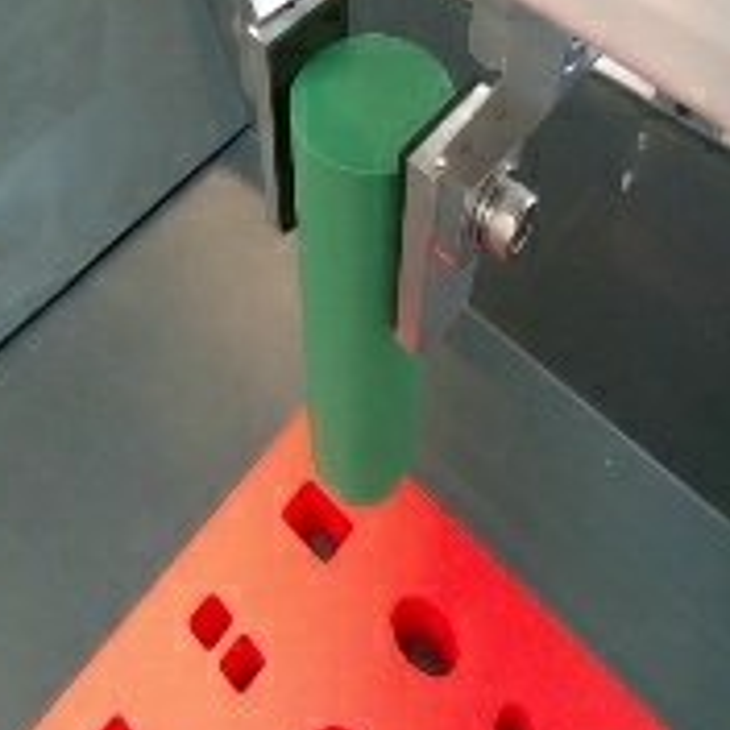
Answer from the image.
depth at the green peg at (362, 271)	13.2 centimetres
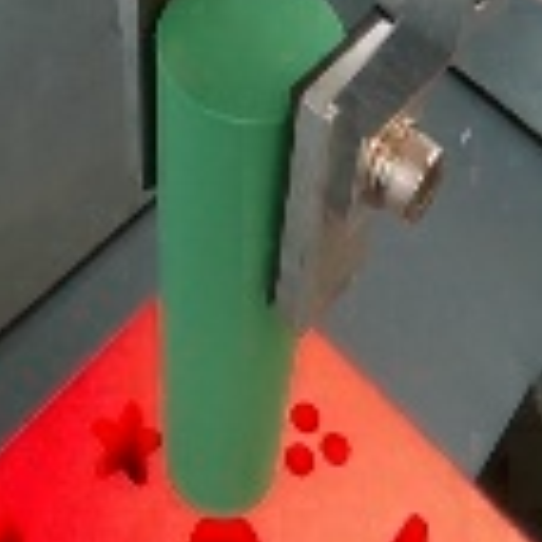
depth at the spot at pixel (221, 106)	12.1 centimetres
